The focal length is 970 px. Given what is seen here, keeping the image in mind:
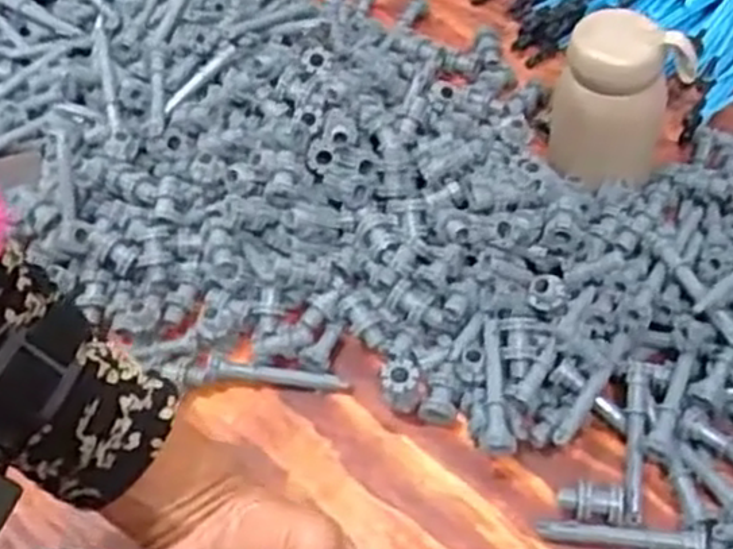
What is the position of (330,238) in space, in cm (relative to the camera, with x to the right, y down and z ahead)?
(-2.6, -2.7, 69.8)

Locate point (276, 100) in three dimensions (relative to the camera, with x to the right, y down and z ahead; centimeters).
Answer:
(-7.1, -13.7, 75.6)

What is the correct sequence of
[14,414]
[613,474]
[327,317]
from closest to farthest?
[14,414] → [613,474] → [327,317]

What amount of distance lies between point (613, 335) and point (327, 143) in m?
0.253

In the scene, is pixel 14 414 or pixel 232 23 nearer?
pixel 14 414

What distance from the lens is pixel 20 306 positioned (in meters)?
0.404

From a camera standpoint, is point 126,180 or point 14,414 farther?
point 126,180

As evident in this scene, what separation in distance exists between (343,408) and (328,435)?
0.020 m

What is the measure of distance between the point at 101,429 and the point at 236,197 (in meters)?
0.309

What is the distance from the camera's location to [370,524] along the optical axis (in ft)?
2.001

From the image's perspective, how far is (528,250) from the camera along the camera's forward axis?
666 mm

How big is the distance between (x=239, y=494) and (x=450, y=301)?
0.244 m

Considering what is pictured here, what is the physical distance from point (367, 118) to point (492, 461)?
0.276 metres

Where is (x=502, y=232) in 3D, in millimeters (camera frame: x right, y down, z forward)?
(92, -28, 649)

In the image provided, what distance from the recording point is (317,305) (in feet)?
2.217

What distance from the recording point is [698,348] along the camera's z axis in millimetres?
621

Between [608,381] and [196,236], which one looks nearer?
[608,381]

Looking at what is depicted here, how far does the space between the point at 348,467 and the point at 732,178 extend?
1.190 ft

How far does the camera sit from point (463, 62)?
0.839m

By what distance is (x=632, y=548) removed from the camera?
573 mm

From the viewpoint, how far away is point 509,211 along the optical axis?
666mm

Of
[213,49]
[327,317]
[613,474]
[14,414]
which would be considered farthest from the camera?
[213,49]

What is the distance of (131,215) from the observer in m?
0.736
